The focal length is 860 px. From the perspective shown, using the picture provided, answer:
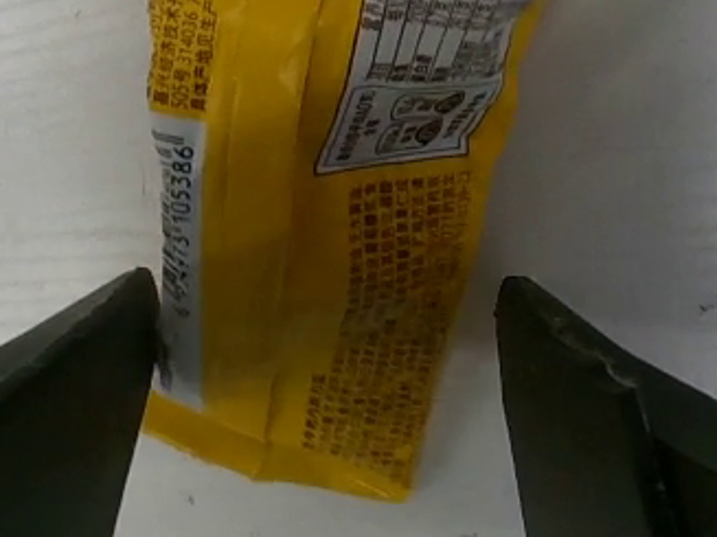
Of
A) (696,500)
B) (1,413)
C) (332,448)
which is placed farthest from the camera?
(332,448)

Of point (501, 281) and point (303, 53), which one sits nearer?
point (303, 53)

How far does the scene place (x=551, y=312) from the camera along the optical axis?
0.124 meters

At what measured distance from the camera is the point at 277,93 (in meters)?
0.104

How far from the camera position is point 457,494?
0.174 m

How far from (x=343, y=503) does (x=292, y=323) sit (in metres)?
0.063

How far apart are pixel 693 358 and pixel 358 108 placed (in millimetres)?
79

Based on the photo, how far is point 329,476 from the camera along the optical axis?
16.5cm

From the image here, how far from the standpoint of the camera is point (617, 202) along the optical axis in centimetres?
14.1

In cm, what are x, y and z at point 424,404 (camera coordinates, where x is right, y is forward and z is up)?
(1.2, 15.5, -2.4)

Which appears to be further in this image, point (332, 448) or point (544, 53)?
point (332, 448)

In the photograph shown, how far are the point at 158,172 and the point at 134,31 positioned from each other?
2.6 centimetres

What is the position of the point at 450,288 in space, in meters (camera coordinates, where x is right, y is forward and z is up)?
(0.015, 0.140, -0.003)

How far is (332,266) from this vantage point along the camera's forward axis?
0.129 metres

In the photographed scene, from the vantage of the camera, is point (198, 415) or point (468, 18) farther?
point (198, 415)

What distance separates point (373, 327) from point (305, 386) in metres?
0.017

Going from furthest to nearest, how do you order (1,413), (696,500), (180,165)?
(180,165)
(1,413)
(696,500)

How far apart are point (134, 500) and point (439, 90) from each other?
131 millimetres

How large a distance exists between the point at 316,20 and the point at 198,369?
63mm

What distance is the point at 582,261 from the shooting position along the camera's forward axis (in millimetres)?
147

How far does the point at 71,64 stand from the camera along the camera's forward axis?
15.6 cm

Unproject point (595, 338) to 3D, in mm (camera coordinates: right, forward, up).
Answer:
(31, 112, -9)

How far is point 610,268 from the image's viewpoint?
14.6cm
